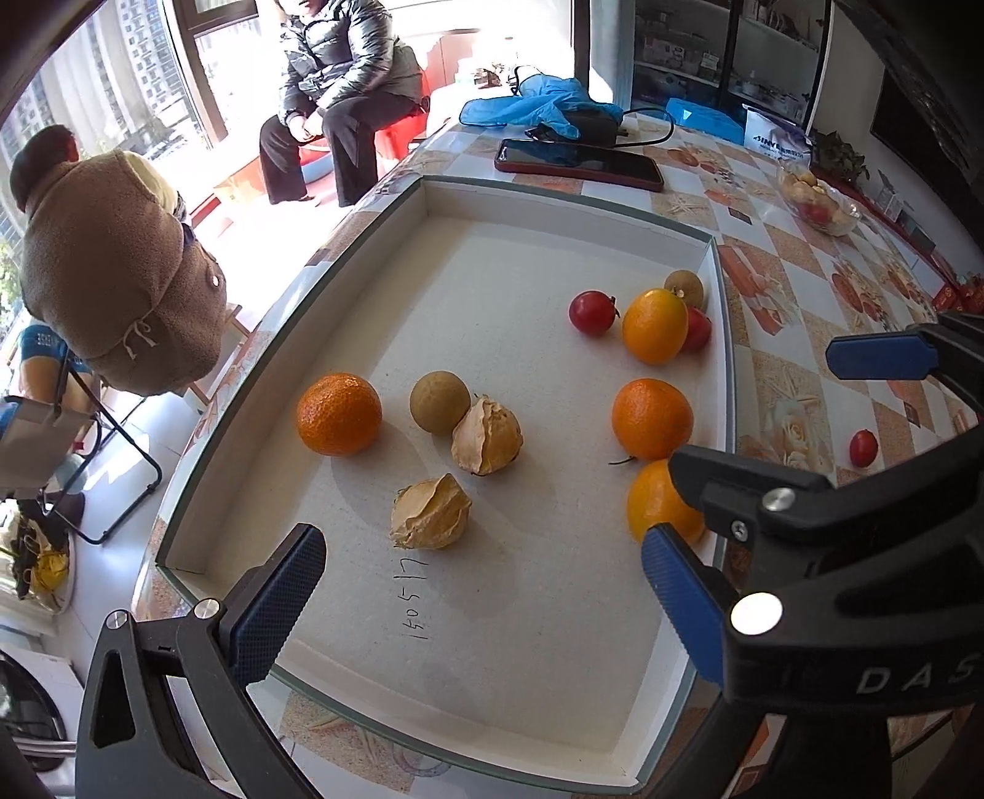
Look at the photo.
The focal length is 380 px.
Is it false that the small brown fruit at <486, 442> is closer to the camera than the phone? no
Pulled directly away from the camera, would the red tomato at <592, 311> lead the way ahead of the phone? no
